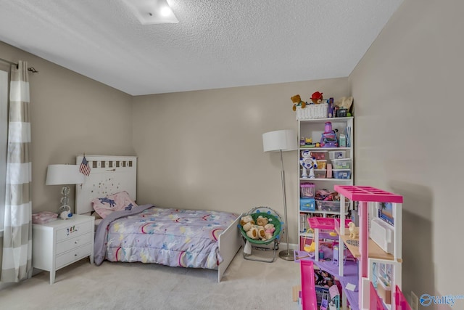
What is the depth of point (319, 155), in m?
3.089
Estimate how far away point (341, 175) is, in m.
2.840
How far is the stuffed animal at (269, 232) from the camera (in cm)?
294.3
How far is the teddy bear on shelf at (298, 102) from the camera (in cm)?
298.8
